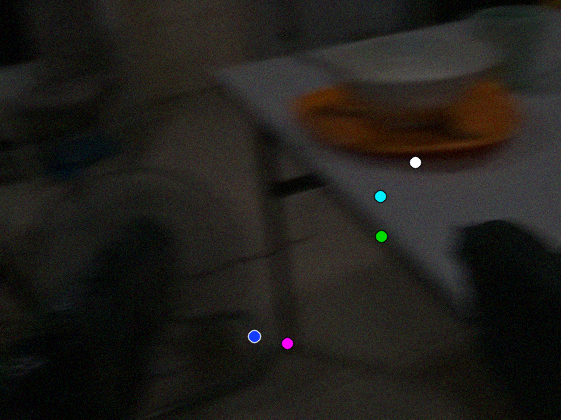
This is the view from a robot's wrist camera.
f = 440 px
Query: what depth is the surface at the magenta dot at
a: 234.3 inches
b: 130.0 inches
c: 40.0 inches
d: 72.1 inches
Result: c
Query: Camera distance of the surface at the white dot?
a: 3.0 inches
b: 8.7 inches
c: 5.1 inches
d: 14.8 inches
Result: d
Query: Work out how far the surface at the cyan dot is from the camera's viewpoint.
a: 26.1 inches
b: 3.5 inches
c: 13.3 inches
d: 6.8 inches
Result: c
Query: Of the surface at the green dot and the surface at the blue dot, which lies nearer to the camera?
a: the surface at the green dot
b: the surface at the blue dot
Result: a
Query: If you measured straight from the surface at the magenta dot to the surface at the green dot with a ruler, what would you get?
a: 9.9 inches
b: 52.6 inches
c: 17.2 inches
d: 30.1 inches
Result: d
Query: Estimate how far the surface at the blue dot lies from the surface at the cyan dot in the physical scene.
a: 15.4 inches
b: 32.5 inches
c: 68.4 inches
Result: b
